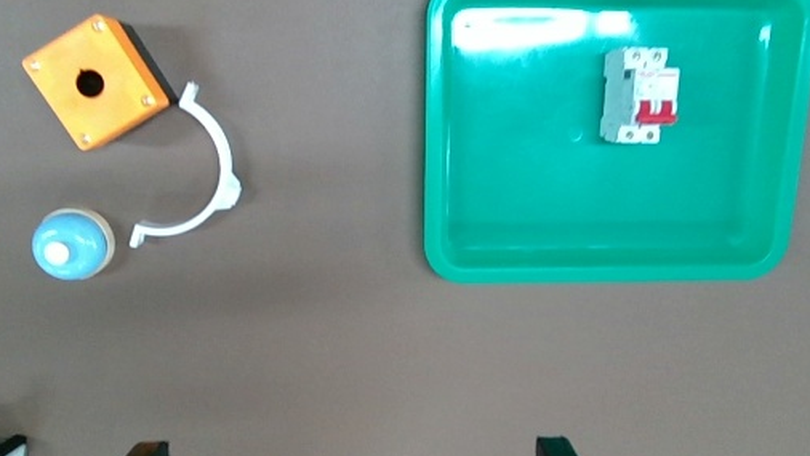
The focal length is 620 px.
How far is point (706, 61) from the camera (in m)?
0.545
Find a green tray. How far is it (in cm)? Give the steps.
Position in the image: (535, 199)
Opposite edges: (426, 128), (804, 128)
Size in the image = 804 - 426 = 378 px
Physical size ≈ 33.0 cm
Distance from the camera = focal length × physical size / size in the image = 620 × 33.0 / 378 = 54.1 cm
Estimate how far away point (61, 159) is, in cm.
53.9
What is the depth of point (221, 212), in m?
0.556
